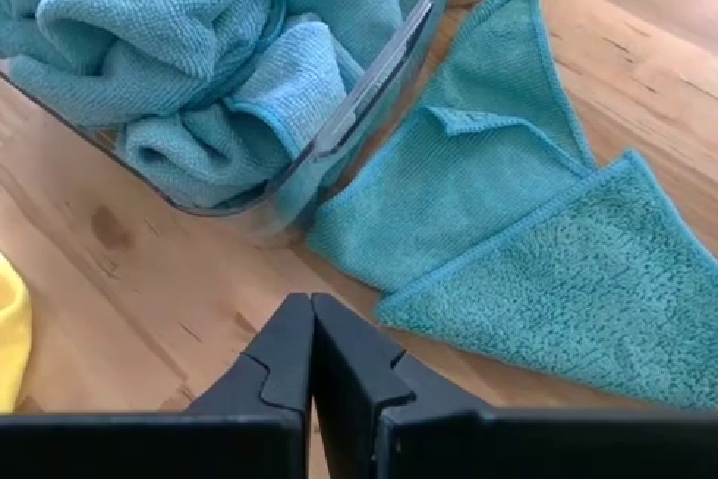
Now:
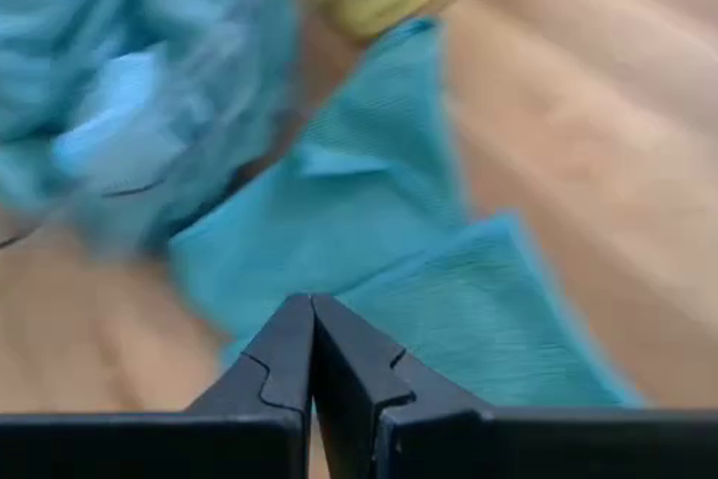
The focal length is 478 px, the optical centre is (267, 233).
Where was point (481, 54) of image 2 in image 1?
[566, 18]
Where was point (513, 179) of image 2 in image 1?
[616, 127]
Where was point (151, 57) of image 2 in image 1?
[325, 25]
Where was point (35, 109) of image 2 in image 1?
[206, 79]
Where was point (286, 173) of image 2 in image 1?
[414, 135]
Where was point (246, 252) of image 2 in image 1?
[386, 212]
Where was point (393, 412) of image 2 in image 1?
on the gripper
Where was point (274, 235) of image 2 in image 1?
[412, 193]
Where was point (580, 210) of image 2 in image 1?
[681, 148]
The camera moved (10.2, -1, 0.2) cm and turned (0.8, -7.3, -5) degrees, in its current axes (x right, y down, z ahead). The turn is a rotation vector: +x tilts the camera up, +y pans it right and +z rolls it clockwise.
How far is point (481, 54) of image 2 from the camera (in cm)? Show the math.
Same point in image 1: (566, 18)
Lens distortion: small
Corrected for the turn = (566, 18) rotated by (-0.8, 7.3, 5) degrees = (676, 37)
Shift in x = 676 - 481 = 195 px
Pixels from centre = 676 - 267 = 409 px
Depth = (focal length × move right - pixels from centre × move ahead) / shift = (478 × 10.2 - 409 × 0.2) / 195 = (4875.6 - 81.8) / 195 = 4793.8 / 195 = 24.6 cm
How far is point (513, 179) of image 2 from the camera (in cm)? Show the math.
Same point in image 1: (616, 127)
Lens distortion: small
Corrected for the turn = (616, 127) rotated by (-0.8, 7.3, 5) degrees = (727, 159)
Shift in x = 727 - 513 = 214 px
Pixels from centre = 727 - 267 = 460 px
Depth = (focal length × move right - pixels from centre × move ahead) / shift = (478 × 10.2 - 460 × 0.2) / 214 = (4875.6 - 92) / 214 = 4783.6 / 214 = 22.4 cm
